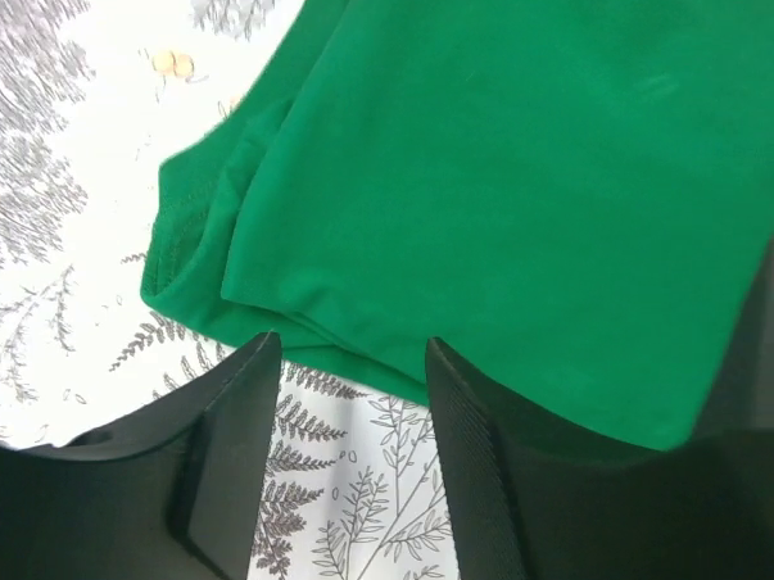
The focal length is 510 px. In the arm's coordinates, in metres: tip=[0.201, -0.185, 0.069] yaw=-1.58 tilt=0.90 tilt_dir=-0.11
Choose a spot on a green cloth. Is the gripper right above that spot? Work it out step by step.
Green cloth: at (515, 166)
Going straight down, the gripper lands at: (338, 337)
Gap right in the picture ≈ 0.064 m
Gap up in the picture ≈ 0.063 m
Picture right, in the arm's axes = (cos(yaw), sin(yaw)) = (cos(-1.58), sin(-1.58)) = (-0.009, -1.000)
Picture up, in the arm's axes = (-sin(yaw), cos(yaw)) = (1.000, -0.009)
Move = gap right · picture right + gap up · picture up = 0.064 · (-0.009, -1.000) + 0.063 · (1.000, -0.009) = (0.062, -0.065) m
Target = tip + move = (0.201, -0.185) + (0.062, -0.065) = (0.263, -0.250) m
Distance to move = √(0.062² + (-0.065)²) = 0.090 m
Lined up (within 0.02 m)? 0.090 ≥ 0.02, so no
